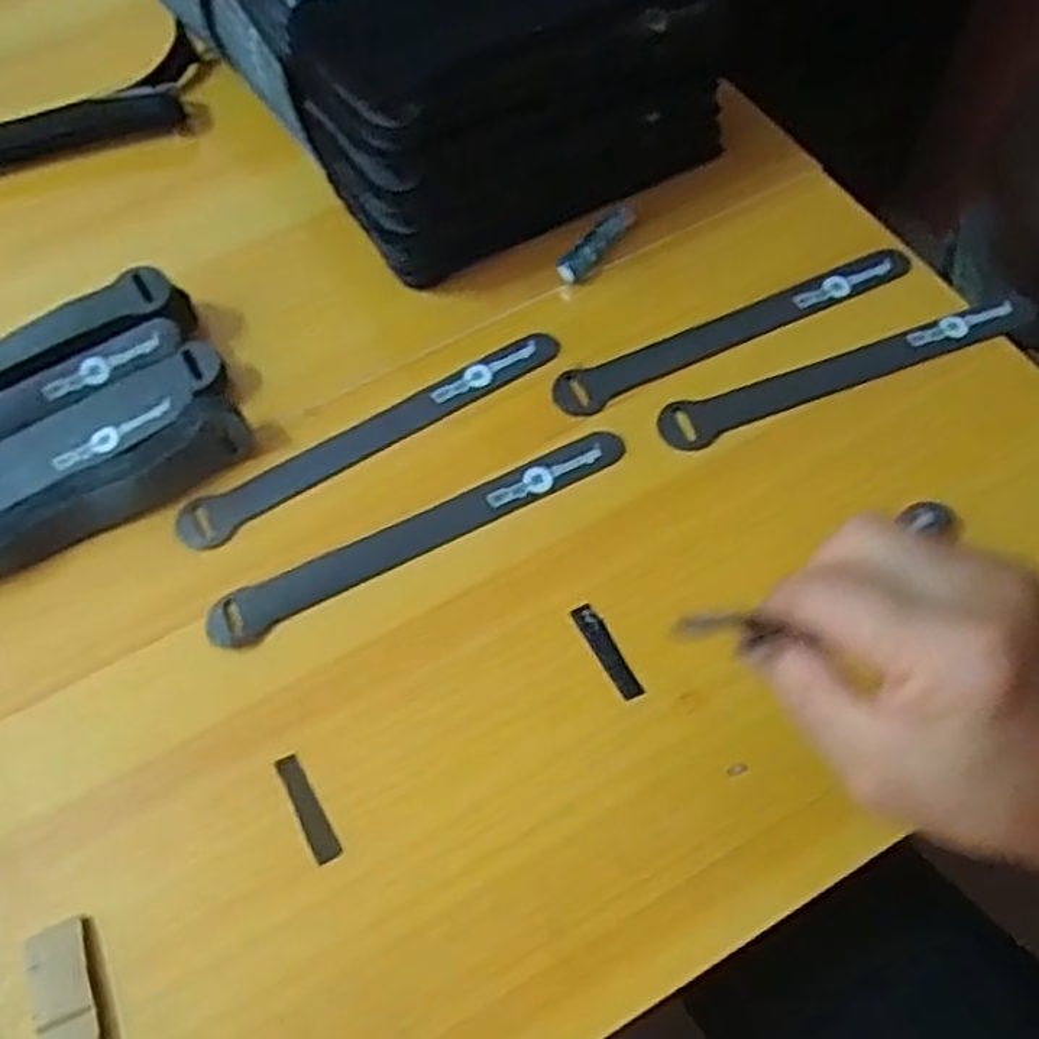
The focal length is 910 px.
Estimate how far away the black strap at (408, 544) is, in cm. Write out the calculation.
Opposite edges: (207, 637), (616, 434)
Real span ≈ 20.1 cm
Apparent span = sqrt((616 - 207)^2 + (637 - 434)^2) = 457 px
Depth = focal length * real span / apparent span = 910 * 20.1 / 457 = 40.0 cm
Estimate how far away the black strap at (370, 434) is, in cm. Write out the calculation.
Opposite edges: (179, 536), (559, 347)
Real span ≈ 20.1 cm
Apparent span = sqrt((559 - 179)^2 + (536 - 347)^2) = 424 px
Depth = focal length * real span / apparent span = 910 * 20.1 / 424 = 43.1 cm
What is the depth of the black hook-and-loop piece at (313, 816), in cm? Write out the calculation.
Opposite edges: (283, 757), (332, 861)
Real span ≈ 4.4 cm
Apparent span = sqrt((332 - 283)^2 + (861 - 757)^2) = 115 px
Depth = focal length * real span / apparent span = 910 * 4.4 / 115 = 34.8 cm
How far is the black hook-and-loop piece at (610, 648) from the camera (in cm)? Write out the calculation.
Opposite edges: (578, 606), (636, 699)
Real span ≈ 4.5 cm
Apparent span = sqrt((636 - 578)^2 + (699 - 606)^2) = 110 px
Depth = focal length * real span / apparent span = 910 * 4.5 / 110 = 37.2 cm
